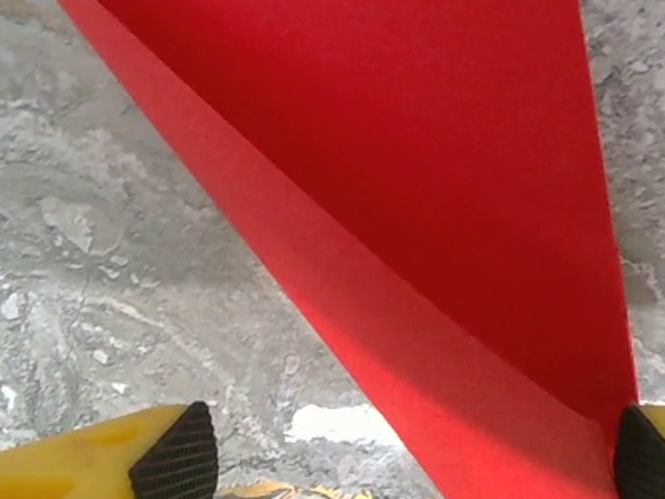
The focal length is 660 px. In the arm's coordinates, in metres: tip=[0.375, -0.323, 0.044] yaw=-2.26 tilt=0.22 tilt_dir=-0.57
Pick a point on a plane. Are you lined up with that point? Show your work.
Plane: at (397, 177)
Where the gripper would land: (417, 373)
Offset right in the image ~ -0.003 m
Offset up in the image ~ 0.035 m
Image right, in the arm's axes = (cos(yaw), sin(yaw)) = (cos(-2.26), sin(-2.26)) = (-0.636, -0.772)
Image up, in the arm's axes = (-sin(yaw), cos(yaw)) = (0.772, -0.636)
Move = offset right * image right + offset up * image up = -0.003 * (-0.636, -0.772) + 0.035 * (0.772, -0.636) = (0.029, -0.020) m
Goal = tip + move = (0.375, -0.323) + (0.029, -0.020) = (0.404, -0.343) m
Distance to move = sqrt(0.029**2 + (-0.020)**2) = 0.035 m
Lined up (within 0.02 m)? 0.035 >= 0.02, so no
